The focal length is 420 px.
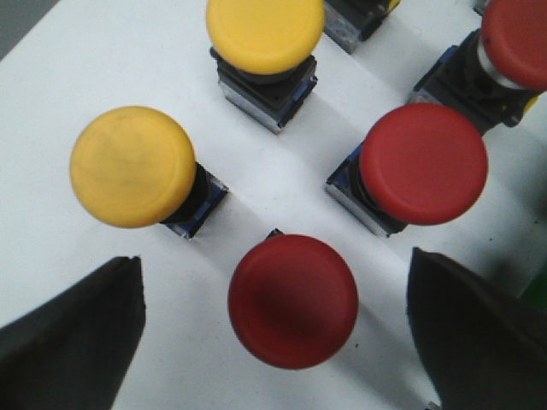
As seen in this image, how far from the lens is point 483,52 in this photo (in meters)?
0.141

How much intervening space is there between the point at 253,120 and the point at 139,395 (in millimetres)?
136

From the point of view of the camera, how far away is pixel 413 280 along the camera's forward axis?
0.367 ft

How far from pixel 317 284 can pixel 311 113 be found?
10.6 cm

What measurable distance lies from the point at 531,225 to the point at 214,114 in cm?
15.9

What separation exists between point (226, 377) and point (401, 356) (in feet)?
0.259

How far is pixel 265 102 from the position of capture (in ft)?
0.559

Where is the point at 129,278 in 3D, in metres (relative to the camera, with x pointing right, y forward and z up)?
(-0.035, 0.101, -0.022)

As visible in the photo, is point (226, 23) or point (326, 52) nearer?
point (226, 23)

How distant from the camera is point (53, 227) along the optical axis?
0.199 meters

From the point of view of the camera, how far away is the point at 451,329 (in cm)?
9.2

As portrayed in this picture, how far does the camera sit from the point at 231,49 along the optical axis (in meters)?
0.132

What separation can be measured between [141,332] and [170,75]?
0.137 metres

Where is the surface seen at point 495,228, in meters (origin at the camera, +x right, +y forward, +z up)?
(0.104, 0.198, -0.020)

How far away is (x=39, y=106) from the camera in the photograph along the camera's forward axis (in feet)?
0.679

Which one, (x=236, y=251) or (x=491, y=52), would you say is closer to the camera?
(x=491, y=52)

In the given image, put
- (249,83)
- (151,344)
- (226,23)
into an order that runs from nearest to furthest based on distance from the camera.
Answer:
(226,23)
(249,83)
(151,344)

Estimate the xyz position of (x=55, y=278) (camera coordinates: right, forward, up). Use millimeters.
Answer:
(-101, 195, -42)

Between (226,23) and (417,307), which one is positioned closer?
(417,307)

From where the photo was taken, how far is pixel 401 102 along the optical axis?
8.13 inches

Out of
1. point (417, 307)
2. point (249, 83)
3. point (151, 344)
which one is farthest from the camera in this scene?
point (151, 344)

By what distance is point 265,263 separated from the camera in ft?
0.405

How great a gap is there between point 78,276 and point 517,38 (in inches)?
7.82
